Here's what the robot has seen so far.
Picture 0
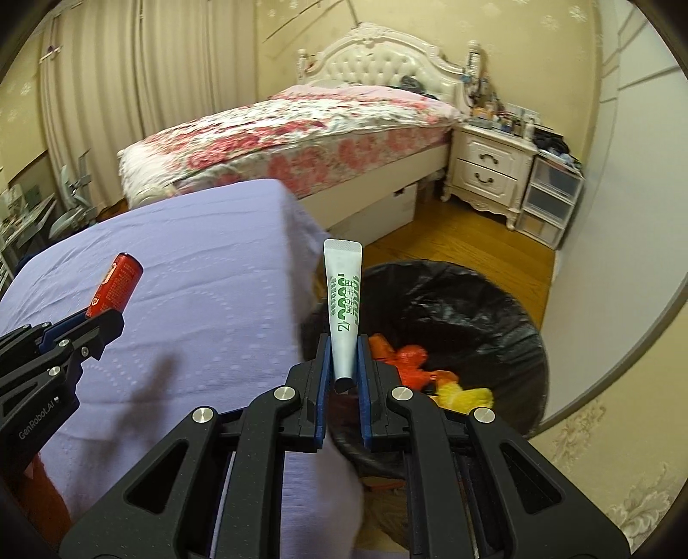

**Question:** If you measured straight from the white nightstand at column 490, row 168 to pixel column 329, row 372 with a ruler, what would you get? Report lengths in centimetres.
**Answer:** 165.9

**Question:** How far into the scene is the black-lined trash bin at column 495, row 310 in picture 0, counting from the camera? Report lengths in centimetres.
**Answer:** 30.5

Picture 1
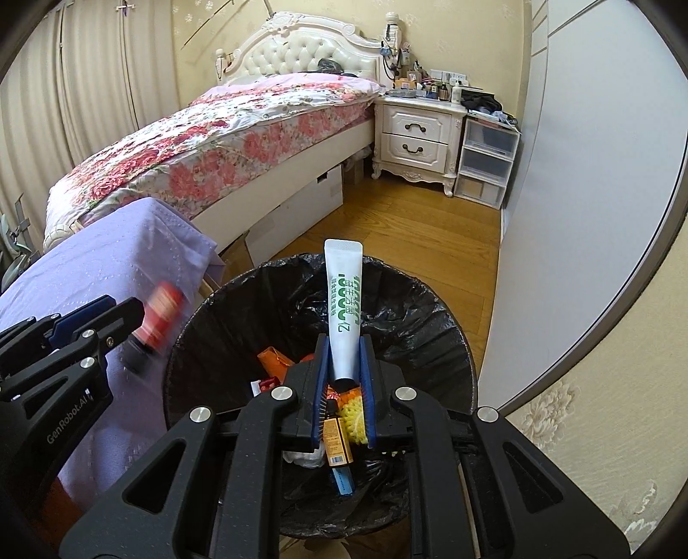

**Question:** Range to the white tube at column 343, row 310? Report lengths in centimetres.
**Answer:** 12.7

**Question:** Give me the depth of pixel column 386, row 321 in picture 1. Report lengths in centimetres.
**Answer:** 27.0

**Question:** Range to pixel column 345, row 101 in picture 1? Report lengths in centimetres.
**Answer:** 107.4

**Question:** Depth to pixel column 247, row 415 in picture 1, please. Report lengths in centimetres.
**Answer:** 6.7

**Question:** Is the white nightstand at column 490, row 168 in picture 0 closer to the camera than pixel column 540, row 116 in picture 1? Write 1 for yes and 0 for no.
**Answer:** 0

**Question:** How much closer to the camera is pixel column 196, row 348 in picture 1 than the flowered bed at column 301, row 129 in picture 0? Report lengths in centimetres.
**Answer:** 51.7

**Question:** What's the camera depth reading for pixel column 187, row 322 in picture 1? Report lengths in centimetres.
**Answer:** 22.8

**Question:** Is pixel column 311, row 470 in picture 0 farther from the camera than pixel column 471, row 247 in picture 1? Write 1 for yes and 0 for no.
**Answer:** 0

